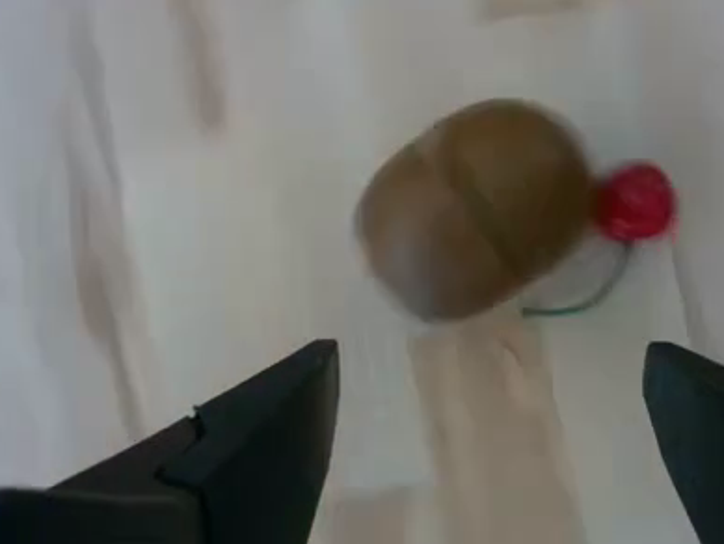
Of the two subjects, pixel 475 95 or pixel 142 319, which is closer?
pixel 475 95

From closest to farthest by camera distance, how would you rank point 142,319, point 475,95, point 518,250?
point 518,250, point 475,95, point 142,319

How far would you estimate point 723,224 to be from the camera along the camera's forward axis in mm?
173

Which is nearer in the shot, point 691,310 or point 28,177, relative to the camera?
point 691,310

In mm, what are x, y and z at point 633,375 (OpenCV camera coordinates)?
(88, 34, 187)

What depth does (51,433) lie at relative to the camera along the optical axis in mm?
236

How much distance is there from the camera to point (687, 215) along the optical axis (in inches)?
6.92

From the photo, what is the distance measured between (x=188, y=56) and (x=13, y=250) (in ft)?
0.324

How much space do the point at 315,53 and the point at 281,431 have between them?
151 millimetres

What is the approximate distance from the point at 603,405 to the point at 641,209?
0.069m

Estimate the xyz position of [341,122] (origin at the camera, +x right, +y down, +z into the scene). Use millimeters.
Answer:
(-6, -49, 199)

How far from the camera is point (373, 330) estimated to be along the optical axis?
8.36 inches

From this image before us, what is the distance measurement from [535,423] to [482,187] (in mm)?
93

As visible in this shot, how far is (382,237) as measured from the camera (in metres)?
0.167

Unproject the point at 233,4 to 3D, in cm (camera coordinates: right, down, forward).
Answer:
(-4.2, -8.9, 20.5)

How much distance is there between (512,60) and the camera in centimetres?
18.5

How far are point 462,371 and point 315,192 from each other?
0.078 metres

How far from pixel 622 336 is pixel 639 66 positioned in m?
0.085

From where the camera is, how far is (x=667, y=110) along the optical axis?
0.575ft

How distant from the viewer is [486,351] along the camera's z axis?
0.197 metres

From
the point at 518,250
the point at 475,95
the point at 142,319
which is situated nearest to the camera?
the point at 518,250

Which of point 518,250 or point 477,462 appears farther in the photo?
point 477,462

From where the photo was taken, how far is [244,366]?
22.2 centimetres
